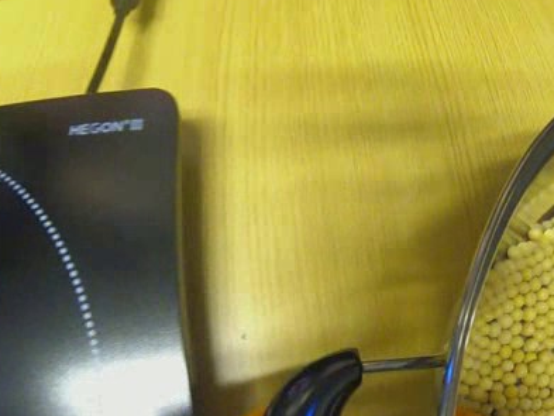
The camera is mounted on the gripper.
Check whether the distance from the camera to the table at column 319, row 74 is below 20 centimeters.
nope
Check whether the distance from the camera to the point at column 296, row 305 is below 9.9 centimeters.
nope
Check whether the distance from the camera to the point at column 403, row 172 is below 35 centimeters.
yep
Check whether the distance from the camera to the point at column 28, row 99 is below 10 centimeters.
nope
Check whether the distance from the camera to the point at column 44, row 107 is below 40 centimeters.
yep
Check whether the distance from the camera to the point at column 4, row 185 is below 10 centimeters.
nope
